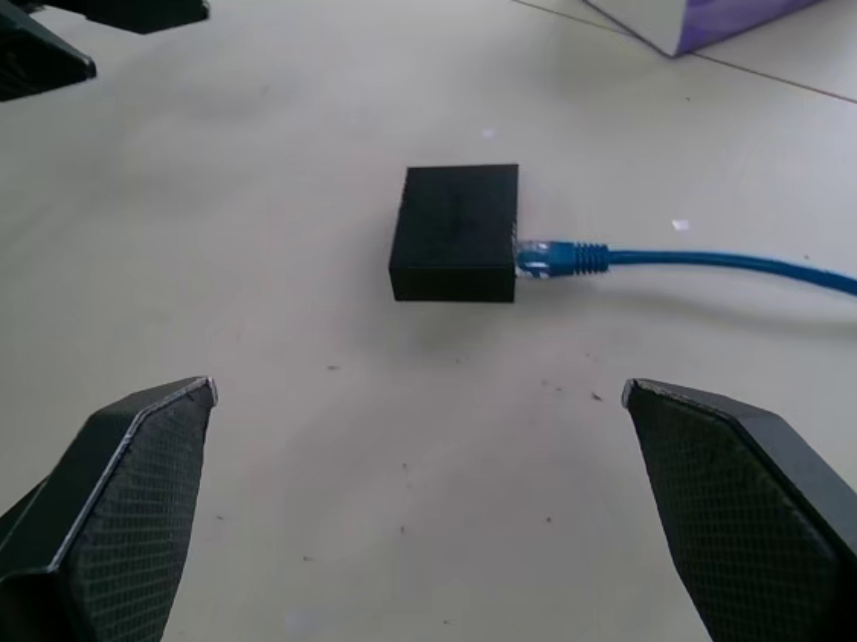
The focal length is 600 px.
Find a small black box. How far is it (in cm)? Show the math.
Location: (459, 212)
Endpoints: (396, 231), (513, 234)
Apparent size = √((513 − 396)² + (234 − 231)²) = 117 px
Actual size ≈ 4.1 cm
Distance from the camera = focal length × actual size ÷ apparent size = 600 × 4.1 ÷ 117 = 21.0 cm
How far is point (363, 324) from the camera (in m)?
0.205
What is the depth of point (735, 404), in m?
0.079
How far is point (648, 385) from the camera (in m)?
0.095
